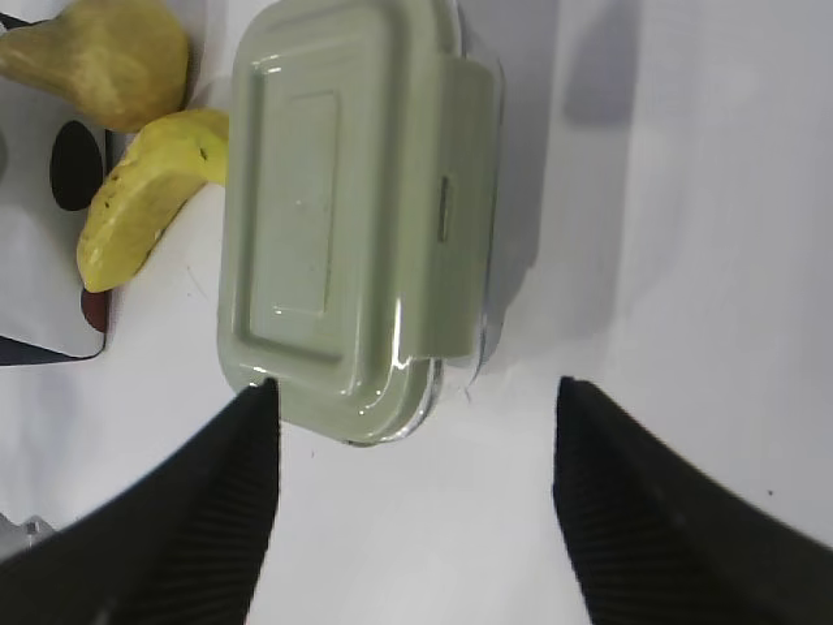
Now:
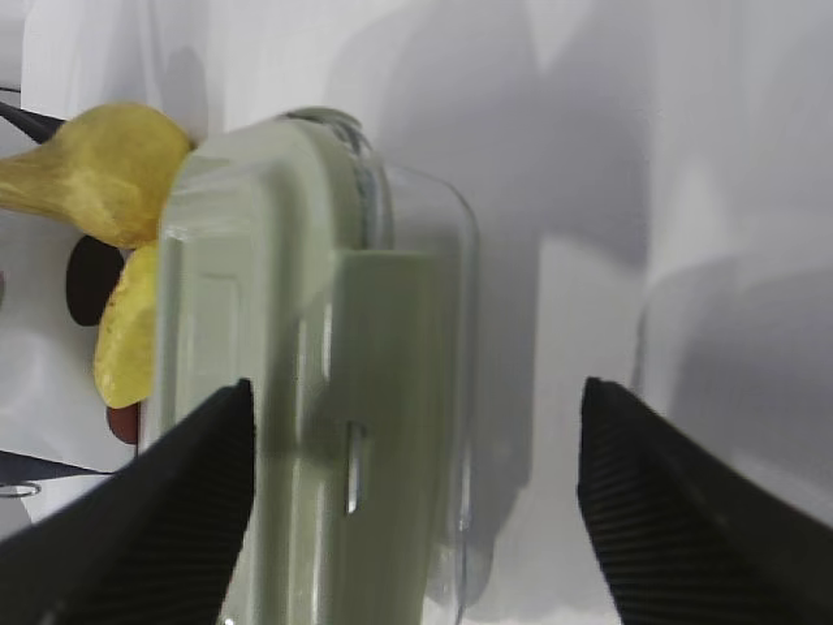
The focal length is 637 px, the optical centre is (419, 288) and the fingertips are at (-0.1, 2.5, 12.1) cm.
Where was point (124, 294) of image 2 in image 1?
[131, 166]
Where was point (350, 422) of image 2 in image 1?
[446, 178]
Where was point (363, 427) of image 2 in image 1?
[452, 187]
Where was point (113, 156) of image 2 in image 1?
[125, 35]
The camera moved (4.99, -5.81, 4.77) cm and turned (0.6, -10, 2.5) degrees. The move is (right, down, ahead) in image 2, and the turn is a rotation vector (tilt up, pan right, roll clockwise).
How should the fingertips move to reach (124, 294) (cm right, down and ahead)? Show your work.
In image 1: (131, 166)
Lens distortion: small
Corrected for the turn = (131, 166) rotated by (-0.6, 10, -2.5) degrees = (252, 190)
Disparity in x = 252 - 124 = 128 px
Pixels from centre = 252 - 419 = -167 px
Depth = (focal length · move right - pixels from centre · move ahead) / disparity = (637 · 4.99 - (-167) · 4.77) / 128 = (3178.63 - (-796.59)) / 128 = 3975.22 / 128 = 31.1 cm
Right of the camera = (x - centre x) · depth / focal length = (124 - 419) · 31.1 / 637 = -14.4 cm
Down from the camera = (y - centre y) · depth / focal length = (294 - 288) · 31.1 / 637 = 0.3 cm
Offset = (right, down, depth) - fingertips = (-14.4, 0.3, 31.1) - (-0.1, 2.5, 12.1) = (-14.3, -2.2, 19.0) cm
Between the fingers? no
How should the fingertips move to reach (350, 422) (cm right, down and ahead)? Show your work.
In image 1: (446, 178)
Lens distortion: small
Corrected for the turn = (446, 178) rotated by (-0.6, 10, -2.5) degrees = (554, 179)
Disparity in y = 179 - 422 = -243 px
Pixels from centre = 179 - 288 = -109 px
Depth = (focal length · move down - pixels from centre · move ahead) / disparity = (637 · (-5.81) - (-109) · 4.77) / (-243) = (-3700.97 - (-519.93)) / (-243) = -3181.04 / (-243) = 13.1 cm
Right of the camera = (x - centre x) · depth / focal length = (350 - 419) · 13.1 / 637 = -1.4 cm
Down from the camera = (y - centre y) · depth / focal length = (422 - 288) · 13.1 / 637 = 2.8 cm
Offset = (right, down, depth) - fingertips = (-1.4, 2.8, 13.1) - (-0.1, 2.5, 12.1) = (-1.3, 0.3, 1.0) cm
Between the fingers? maybe
